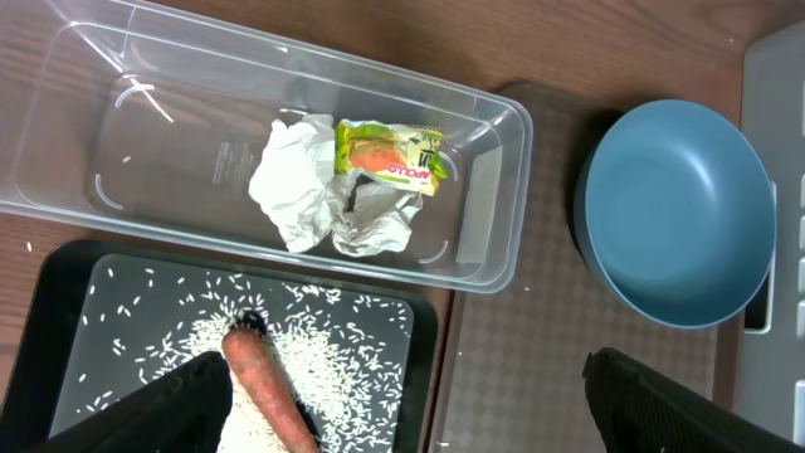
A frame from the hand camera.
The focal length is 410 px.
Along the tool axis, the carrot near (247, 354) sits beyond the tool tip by 5.9 inches.
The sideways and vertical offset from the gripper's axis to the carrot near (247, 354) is 4.5 inches to the left and 5.4 inches down.
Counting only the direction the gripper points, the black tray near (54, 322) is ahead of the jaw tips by 6.0 inches.
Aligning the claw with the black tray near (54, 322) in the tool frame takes 9.7 inches to the left and 4.4 inches down.
